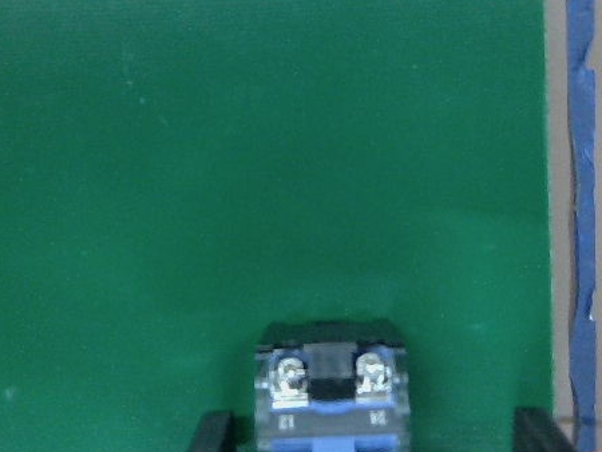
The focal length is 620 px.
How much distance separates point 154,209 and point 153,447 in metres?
0.057

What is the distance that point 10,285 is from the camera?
0.146m

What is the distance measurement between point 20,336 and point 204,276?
4.4cm

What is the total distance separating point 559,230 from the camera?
8.57 inches

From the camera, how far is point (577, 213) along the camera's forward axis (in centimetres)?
21.6

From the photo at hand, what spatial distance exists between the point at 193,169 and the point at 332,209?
3.3 cm

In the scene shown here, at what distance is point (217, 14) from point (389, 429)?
0.100 m

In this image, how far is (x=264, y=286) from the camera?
14.7 centimetres

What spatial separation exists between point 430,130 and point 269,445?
0.261ft

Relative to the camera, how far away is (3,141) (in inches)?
5.58

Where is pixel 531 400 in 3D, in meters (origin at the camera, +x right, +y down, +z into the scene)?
(0.056, 0.042, 0.150)

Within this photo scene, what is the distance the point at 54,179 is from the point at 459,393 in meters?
0.107

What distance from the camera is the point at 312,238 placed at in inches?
5.75

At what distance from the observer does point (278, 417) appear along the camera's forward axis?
138 millimetres

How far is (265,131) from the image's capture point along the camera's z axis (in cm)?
14.3

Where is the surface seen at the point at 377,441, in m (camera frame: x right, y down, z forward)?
(0.017, 0.048, 0.137)

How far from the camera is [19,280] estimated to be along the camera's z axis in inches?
5.74

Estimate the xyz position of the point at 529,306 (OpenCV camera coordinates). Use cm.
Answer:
(5.4, 1.9, 14.7)
